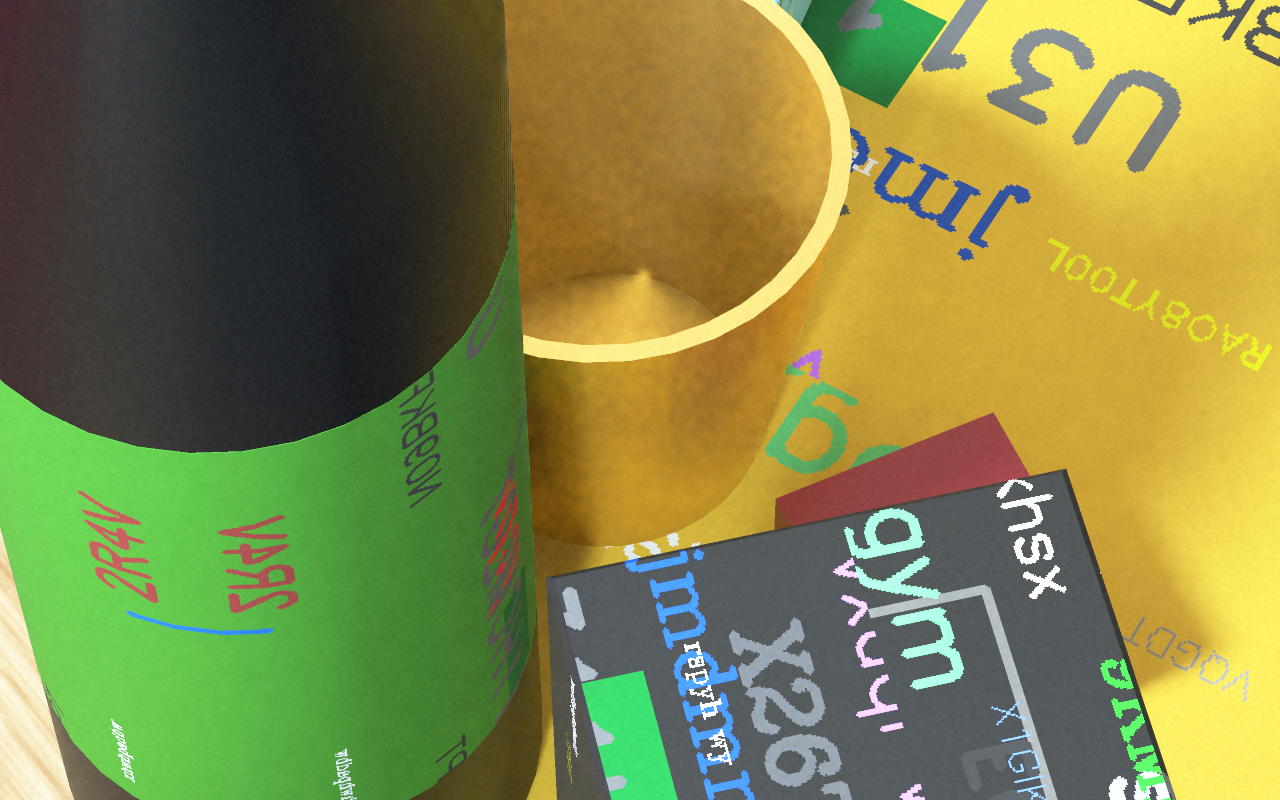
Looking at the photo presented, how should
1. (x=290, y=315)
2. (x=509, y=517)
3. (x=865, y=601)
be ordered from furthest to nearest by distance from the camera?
1. (x=509, y=517)
2. (x=290, y=315)
3. (x=865, y=601)

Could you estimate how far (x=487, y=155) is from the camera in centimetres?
53.4

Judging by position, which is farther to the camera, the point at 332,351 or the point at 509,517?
the point at 509,517

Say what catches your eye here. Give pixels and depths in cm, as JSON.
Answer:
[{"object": "cup", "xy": [662, 241], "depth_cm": 72.6}]

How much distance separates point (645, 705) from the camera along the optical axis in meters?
0.474

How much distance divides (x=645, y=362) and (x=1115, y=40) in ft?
0.515

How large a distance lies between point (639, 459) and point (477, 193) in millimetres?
148

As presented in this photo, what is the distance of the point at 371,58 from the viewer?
0.508 metres

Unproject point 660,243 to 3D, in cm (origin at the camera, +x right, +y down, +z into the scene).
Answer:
(0.3, -2.6, 72.6)

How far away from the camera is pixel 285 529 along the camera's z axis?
564mm

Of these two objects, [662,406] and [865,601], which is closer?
[865,601]

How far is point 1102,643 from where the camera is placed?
1.568 ft

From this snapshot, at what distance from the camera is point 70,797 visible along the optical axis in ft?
2.255

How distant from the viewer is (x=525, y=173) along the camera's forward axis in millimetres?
712

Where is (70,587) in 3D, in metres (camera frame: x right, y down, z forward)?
(-0.077, 0.025, 0.592)

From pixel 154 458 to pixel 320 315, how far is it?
37 millimetres

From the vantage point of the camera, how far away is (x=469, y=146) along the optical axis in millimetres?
525

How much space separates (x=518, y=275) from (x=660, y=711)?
0.118 meters
